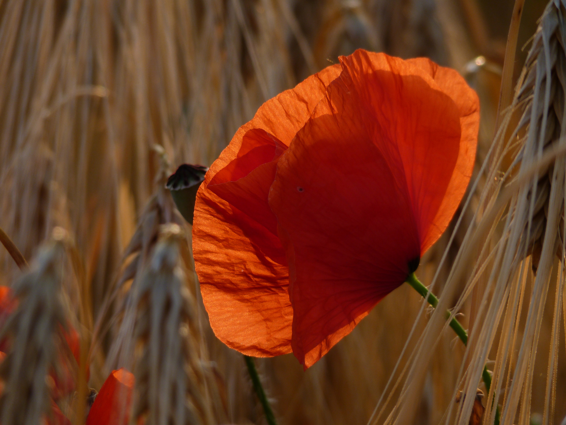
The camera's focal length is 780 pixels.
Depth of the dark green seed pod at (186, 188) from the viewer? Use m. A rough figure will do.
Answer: 0.18 metres
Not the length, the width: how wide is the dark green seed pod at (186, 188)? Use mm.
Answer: 8 millimetres
